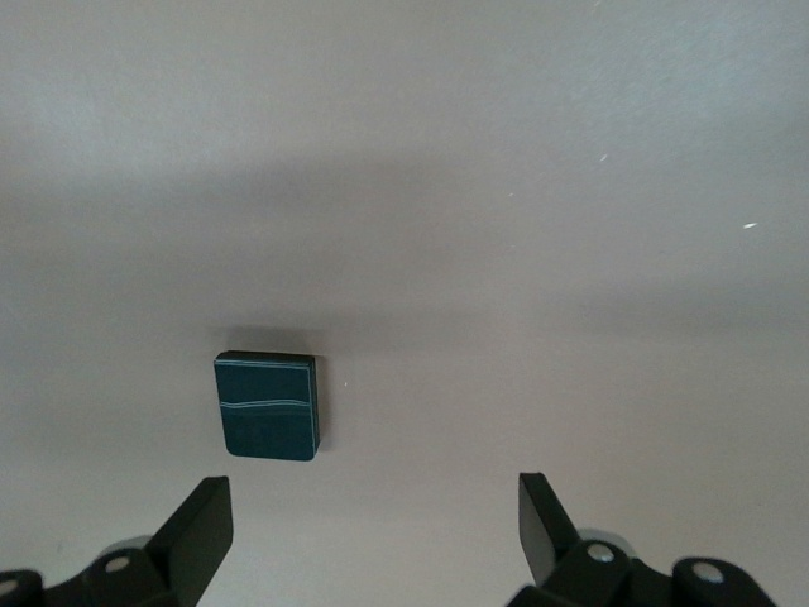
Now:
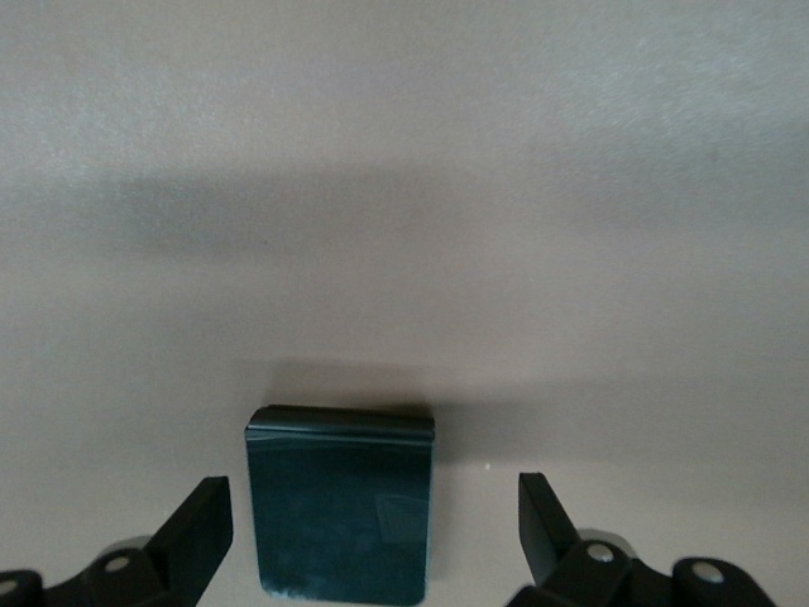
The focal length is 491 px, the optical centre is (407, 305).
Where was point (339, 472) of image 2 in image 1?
[263, 384]
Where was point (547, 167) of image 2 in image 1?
[357, 231]
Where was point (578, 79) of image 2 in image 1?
[366, 189]
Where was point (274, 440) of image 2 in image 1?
[230, 368]
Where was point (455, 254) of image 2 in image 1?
[317, 273]
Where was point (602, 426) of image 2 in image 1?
[402, 363]
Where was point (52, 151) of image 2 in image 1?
[117, 222]
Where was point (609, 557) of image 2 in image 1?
on the gripper
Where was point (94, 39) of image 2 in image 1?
[137, 170]
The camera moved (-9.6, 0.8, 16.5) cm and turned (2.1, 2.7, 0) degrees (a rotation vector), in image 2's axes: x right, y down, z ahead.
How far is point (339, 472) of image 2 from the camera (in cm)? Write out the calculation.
Match in image 1: (263, 384)
Lens distortion: small
Without the rotation = (263, 384) rotated by (-2.1, -2.7, 0) degrees = (236, 404)
Disparity in x = 236 − 339 = -103 px
Pixels from centre = 236 − 407 = -171 px
Depth = (focal length × move right − pixels from centre × move ahead) / disparity = (491 × (-9.6) − (-171) × 16.5) / (-103) = (-4713.6 − (-2821.5)) / (-103) = -1892.1 / (-103) = 18.4 cm
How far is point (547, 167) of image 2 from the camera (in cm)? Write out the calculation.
Match in image 1: (357, 231)
Lens distortion: small
Without the rotation = (357, 231) rotated by (-2.1, -2.7, 0) degrees = (334, 249)
Disparity in x = 334 − 547 = -213 px
Pixels from centre = 334 − 407 = -73 px
Depth = (focal length × move right − pixels from centre × move ahead) / disparity = (491 × (-9.6) − (-73) × 16.5) / (-213) = (-4713.6 − (-1204.5)) / (-213) = -3509.1 / (-213) = 16.5 cm
